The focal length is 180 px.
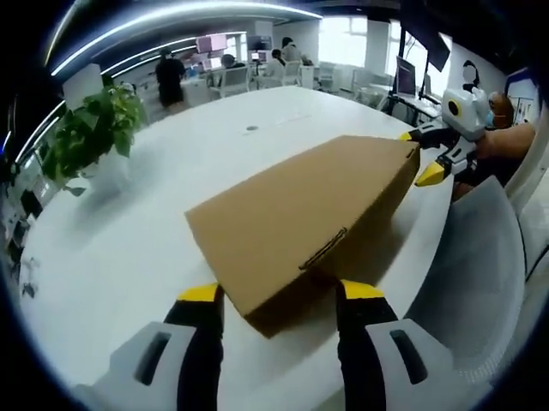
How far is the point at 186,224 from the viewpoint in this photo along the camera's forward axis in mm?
291

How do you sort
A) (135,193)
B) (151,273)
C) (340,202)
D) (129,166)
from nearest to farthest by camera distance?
(340,202), (151,273), (135,193), (129,166)

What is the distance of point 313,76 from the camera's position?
3.619 metres

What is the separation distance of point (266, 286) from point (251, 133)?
0.522 m

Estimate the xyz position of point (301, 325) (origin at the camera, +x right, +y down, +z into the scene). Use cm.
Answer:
(2.4, 14.8, 18.4)

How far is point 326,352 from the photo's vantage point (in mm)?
157

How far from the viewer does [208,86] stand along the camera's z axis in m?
2.308

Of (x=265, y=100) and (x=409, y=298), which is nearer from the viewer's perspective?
(x=409, y=298)

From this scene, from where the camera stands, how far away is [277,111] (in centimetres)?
67.6

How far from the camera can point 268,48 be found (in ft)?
9.140

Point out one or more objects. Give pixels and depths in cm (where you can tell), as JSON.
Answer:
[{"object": "plant", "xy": [85, 128]}, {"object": "box", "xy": [300, 227], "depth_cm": 11.8}, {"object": "lid", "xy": [292, 210]}, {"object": "mesh chair", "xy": [480, 257]}, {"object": "white table", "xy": [129, 257]}]

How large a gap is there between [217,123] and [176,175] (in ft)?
1.063

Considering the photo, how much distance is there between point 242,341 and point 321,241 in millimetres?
171

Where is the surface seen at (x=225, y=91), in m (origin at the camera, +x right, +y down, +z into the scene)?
(-0.815, -1.639, 2.170)

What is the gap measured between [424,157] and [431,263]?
0.419 meters

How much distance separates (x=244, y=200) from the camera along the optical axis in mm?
163

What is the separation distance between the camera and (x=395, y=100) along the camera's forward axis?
0.775m

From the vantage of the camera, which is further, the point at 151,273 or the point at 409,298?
the point at 151,273
